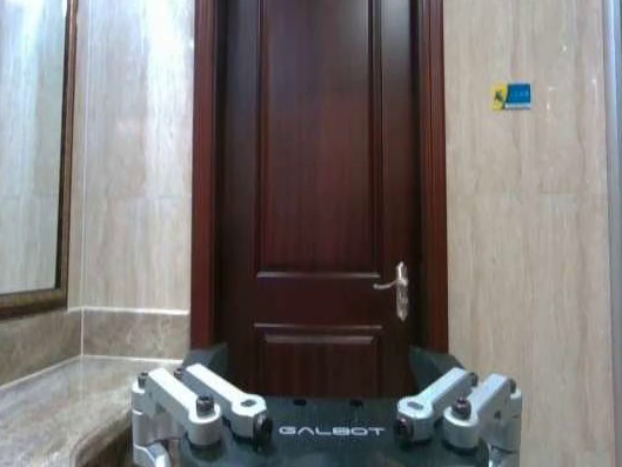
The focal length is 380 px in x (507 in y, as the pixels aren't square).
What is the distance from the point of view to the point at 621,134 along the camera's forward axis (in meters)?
1.178

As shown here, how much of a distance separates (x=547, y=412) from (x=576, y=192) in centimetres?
51.9

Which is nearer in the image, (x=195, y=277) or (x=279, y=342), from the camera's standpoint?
(x=195, y=277)

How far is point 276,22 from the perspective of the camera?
135.5 centimetres

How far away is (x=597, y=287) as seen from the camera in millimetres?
1177

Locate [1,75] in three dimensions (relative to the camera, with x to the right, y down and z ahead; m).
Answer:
(-1.012, -0.387, 1.198)

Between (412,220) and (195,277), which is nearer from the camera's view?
(195,277)

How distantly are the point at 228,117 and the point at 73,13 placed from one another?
22.00 inches

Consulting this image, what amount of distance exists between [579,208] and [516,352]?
1.282ft

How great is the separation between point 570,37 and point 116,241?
1.566 m

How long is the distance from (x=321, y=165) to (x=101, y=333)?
2.760ft

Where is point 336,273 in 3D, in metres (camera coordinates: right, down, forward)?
(0.092, 0.102, 1.307)

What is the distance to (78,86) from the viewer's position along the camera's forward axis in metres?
1.271

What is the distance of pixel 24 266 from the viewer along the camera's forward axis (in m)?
1.240

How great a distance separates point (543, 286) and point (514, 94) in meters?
0.465

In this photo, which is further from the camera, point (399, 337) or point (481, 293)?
point (399, 337)

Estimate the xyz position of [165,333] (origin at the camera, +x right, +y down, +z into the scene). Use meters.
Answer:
(-0.466, 0.240, 1.202)

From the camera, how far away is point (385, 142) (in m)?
1.317

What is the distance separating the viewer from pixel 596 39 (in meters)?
1.218

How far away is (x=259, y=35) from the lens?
135.5 centimetres

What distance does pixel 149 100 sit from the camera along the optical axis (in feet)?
4.184
